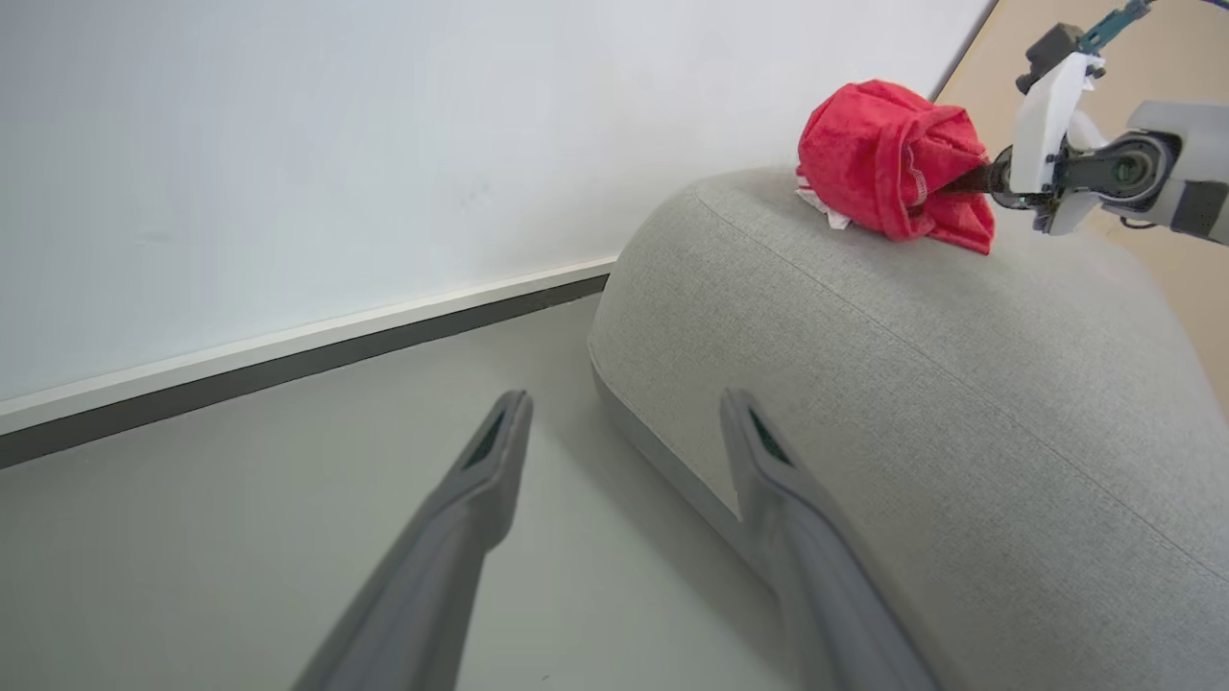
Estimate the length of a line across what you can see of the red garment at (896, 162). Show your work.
True size: about 15.6 cm
Edges: (804, 128), (982, 194)
Size in pixels = sqrt((982 - 804)^2 + (194 - 128)^2) = 190 px
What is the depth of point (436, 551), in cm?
6.8
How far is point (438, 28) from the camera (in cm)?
40.6
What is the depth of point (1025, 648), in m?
0.302
